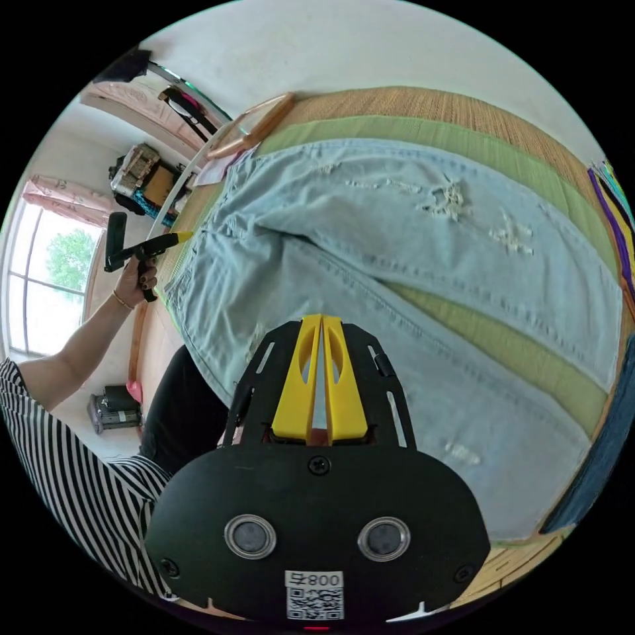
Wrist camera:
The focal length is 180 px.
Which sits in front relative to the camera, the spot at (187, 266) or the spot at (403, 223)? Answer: spot at (403, 223)
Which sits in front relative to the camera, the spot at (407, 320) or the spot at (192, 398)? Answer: spot at (407, 320)
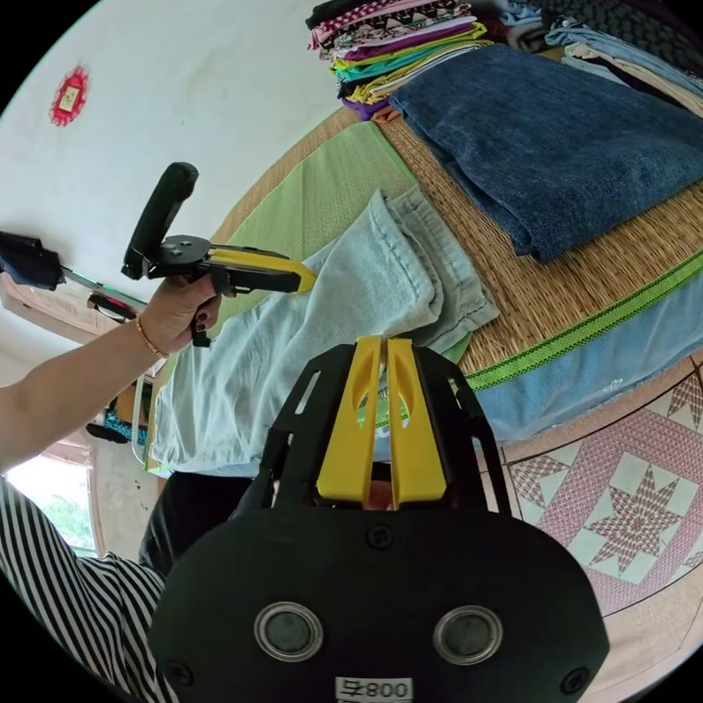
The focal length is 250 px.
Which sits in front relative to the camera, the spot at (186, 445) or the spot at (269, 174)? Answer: spot at (186, 445)
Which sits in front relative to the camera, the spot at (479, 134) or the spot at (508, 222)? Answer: spot at (508, 222)
